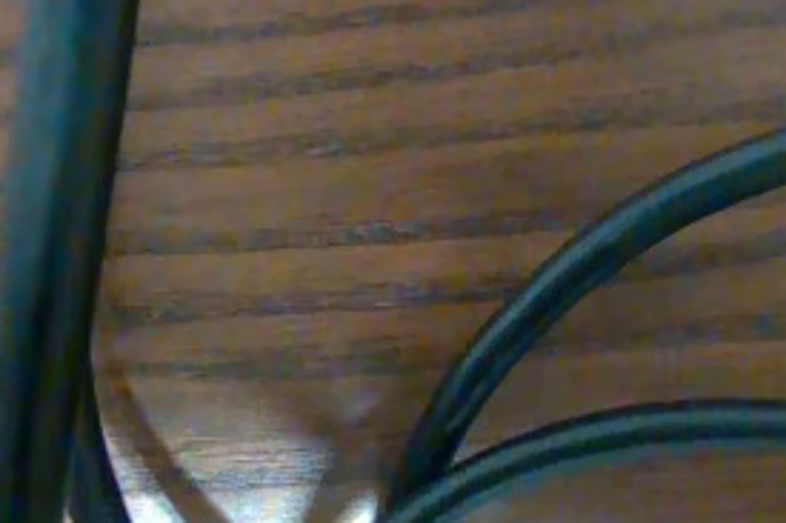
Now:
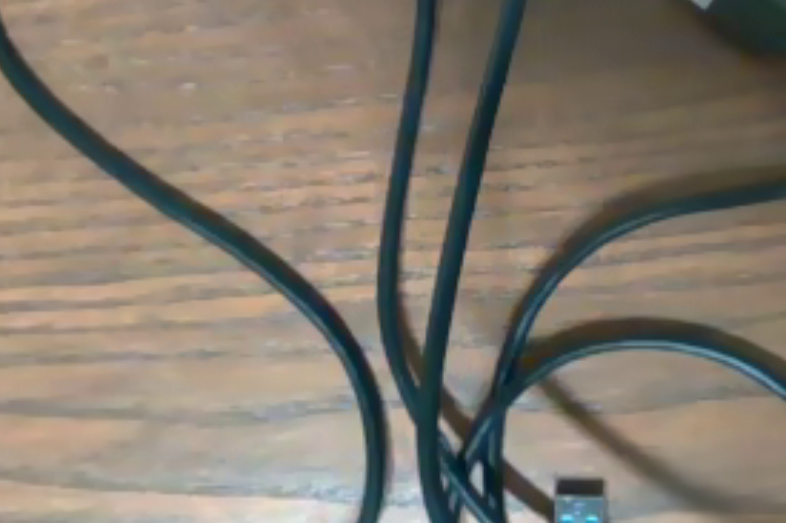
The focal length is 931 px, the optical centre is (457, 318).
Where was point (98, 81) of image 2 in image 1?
out of view
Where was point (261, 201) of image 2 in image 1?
out of view
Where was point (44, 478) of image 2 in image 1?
out of view
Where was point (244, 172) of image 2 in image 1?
out of view
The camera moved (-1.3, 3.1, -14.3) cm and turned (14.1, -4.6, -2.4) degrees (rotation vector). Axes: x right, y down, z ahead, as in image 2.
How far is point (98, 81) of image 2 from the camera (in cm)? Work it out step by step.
Same point in image 1: out of view, so can't triangulate
Depth: about 23.9 cm
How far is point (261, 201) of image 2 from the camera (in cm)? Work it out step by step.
Same point in image 1: out of view, so can't triangulate
Depth: about 23.5 cm
